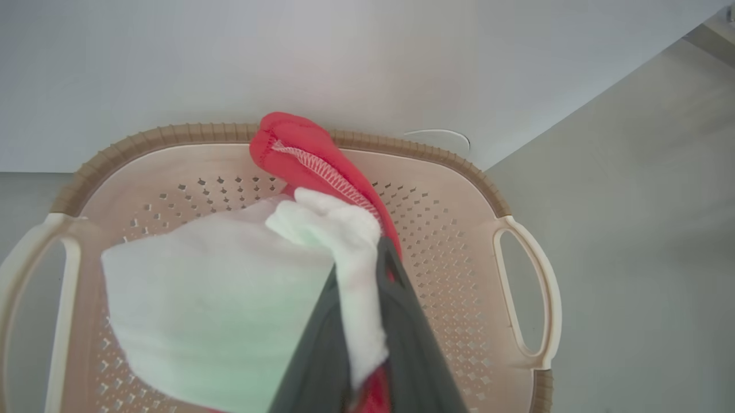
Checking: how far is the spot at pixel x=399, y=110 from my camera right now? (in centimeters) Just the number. 18.4
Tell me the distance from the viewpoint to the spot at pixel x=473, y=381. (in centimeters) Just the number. 22.4
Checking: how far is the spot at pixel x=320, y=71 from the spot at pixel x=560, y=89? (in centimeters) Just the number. 15.8
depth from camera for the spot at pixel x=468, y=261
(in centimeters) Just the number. 24.0
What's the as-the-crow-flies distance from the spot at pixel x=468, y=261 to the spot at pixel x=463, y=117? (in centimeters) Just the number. 12.0
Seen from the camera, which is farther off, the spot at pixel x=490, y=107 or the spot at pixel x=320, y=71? spot at pixel x=490, y=107
